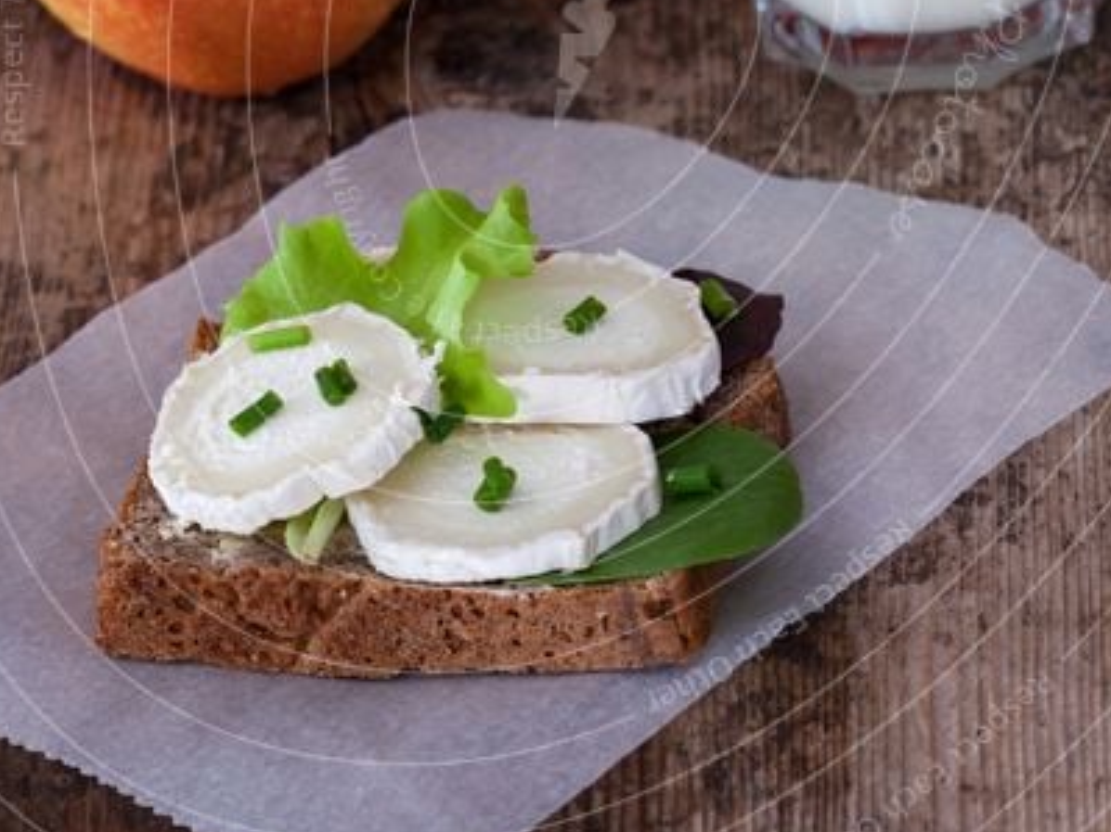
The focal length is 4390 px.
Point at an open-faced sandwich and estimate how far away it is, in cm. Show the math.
Location: (455, 460)
Opposite edges: (115, 521), (783, 399)
Apparent size = √((783 − 115)² + (521 − 399)²) = 679 px
True size ≈ 9.8 cm
Depth = focal length × true size / apparent size = 4390 × 9.8 / 679 = 63.4 cm
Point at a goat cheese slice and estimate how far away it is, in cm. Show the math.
Location: (524, 524)
Opposite edges: (355, 530), (658, 477)
Apparent size = √((658 − 355)² + (530 − 477)²) = 308 px
True size ≈ 4.4 cm
Depth = focal length × true size / apparent size = 4390 × 4.4 / 308 = 62.7 cm
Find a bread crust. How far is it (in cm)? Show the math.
Location: (388, 610)
Opposite edges: (98, 610), (716, 577)
Apparent size = √((716 − 98)² + (610 − 577)²) = 619 px
True size ≈ 8.9 cm
Depth = focal length × true size / apparent size = 4390 × 8.9 / 619 = 63.1 cm
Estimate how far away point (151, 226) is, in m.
0.724
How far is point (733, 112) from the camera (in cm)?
73.6
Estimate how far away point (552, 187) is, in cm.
72.0
